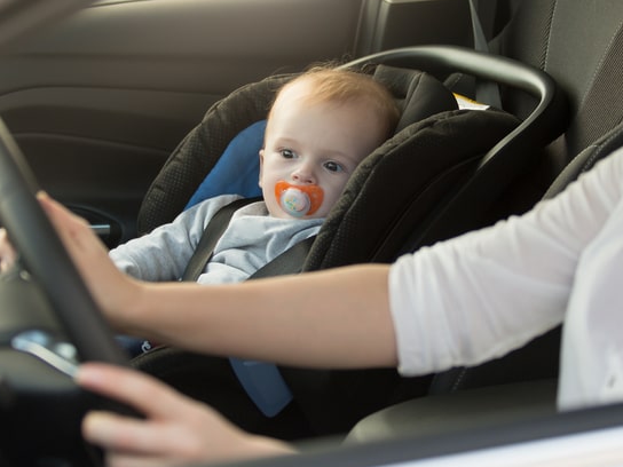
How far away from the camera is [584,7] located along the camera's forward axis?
200 centimetres

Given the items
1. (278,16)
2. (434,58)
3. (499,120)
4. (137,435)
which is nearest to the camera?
(137,435)

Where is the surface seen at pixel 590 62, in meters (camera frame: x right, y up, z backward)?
(0.47, 0.29, -1.91)

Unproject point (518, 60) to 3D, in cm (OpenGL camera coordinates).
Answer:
(41, 34, -224)

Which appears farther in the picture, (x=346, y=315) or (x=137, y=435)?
(x=346, y=315)

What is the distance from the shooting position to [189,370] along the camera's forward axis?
5.52 feet

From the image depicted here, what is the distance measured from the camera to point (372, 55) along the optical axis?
226 centimetres

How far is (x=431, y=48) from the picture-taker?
7.50 feet

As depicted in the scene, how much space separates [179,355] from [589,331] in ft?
2.30

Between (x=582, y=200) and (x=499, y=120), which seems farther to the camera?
(x=499, y=120)

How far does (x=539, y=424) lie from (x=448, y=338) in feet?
1.40

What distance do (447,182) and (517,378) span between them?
1.09 ft

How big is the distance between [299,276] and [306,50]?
150 cm

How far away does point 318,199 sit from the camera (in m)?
1.92

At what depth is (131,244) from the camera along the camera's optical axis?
199 cm

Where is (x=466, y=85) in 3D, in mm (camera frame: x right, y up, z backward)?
(318, 304, -2321)

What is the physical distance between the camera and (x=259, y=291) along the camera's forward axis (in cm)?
126

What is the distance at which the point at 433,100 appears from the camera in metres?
1.98

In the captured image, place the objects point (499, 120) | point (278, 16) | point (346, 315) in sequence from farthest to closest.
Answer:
point (278, 16) > point (499, 120) > point (346, 315)

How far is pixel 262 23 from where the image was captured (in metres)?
2.65

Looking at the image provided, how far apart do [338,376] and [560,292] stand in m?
0.45

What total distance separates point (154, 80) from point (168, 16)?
150 mm
